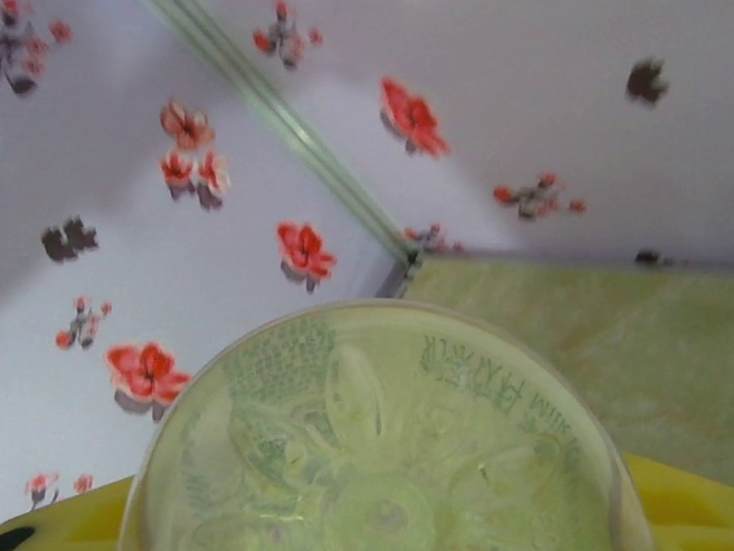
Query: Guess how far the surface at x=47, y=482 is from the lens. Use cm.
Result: 59.8
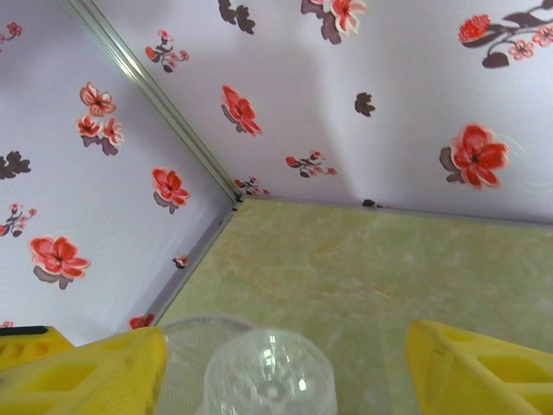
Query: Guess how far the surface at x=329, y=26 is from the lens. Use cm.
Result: 43.7
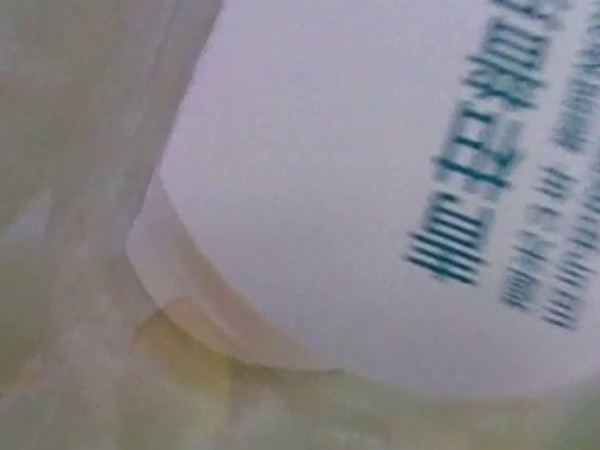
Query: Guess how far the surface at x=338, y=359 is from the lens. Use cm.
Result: 6.7
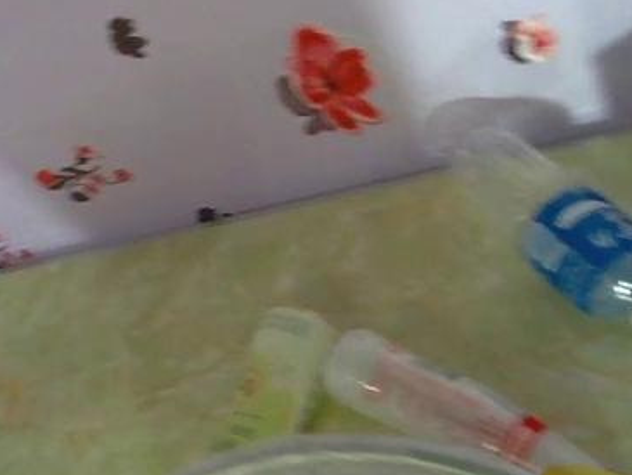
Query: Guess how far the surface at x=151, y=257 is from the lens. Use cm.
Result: 72.8
